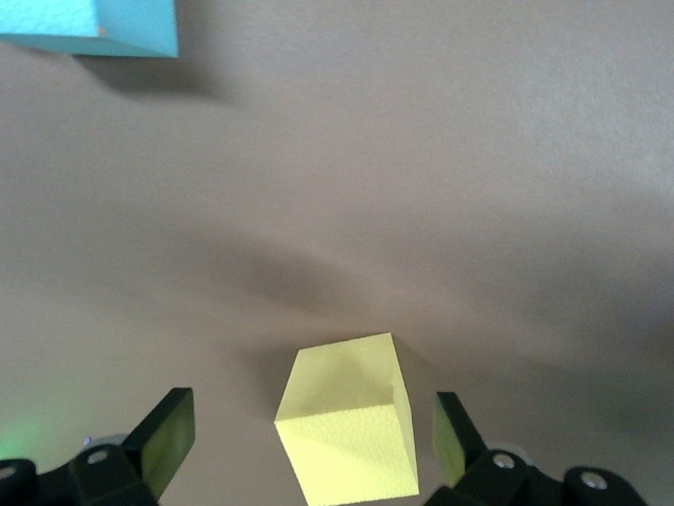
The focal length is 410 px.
z offset the point at (105, 221) from the point at (519, 485)	5.6 inches.
depth at the point at (299, 159)	8.5 inches.
straight-line distance the point at (592, 461) to the point at (105, 221)	13.3 inches.
camera-to-point at (592, 461) distance	10.4 inches.
farthest of the point at (186, 210) and the point at (583, 63)	The point at (186, 210).
lens-to-point at (185, 296) distance	9.8 inches.
